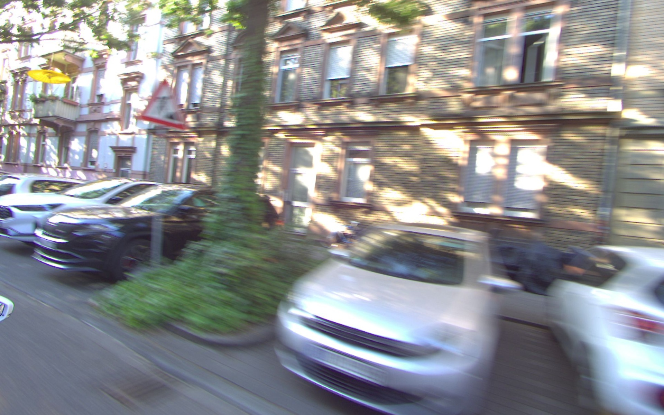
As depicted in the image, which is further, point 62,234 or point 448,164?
point 448,164

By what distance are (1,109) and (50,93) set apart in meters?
8.19

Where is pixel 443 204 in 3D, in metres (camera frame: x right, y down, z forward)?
(3.25, -0.36, 10.08)

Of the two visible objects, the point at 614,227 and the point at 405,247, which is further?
the point at 614,227

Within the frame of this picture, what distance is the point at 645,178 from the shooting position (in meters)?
7.94

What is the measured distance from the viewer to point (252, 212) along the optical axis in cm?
475

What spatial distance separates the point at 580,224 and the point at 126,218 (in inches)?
385

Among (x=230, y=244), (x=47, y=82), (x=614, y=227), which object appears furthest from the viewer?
(x=47, y=82)

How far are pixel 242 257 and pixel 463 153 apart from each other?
25.5 ft

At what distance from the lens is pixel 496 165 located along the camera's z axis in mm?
9598

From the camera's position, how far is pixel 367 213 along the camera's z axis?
37.2 ft

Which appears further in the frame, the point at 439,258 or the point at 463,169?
the point at 463,169

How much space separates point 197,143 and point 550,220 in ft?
45.3

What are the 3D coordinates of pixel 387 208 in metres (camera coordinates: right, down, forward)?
(1.73, -0.28, 11.06)

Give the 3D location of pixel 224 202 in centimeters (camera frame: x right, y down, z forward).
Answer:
(-153, -20, 479)

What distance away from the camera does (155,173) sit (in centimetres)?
1680

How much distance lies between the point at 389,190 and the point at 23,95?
29.2m

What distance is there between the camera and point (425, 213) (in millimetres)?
10293

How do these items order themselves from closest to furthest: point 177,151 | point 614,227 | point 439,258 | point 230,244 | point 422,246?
point 422,246 < point 230,244 < point 439,258 < point 614,227 < point 177,151

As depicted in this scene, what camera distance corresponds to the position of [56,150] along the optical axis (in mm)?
21983

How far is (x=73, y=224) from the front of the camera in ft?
15.8

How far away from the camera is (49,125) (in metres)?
21.7

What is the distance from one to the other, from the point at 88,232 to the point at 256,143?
2.62m
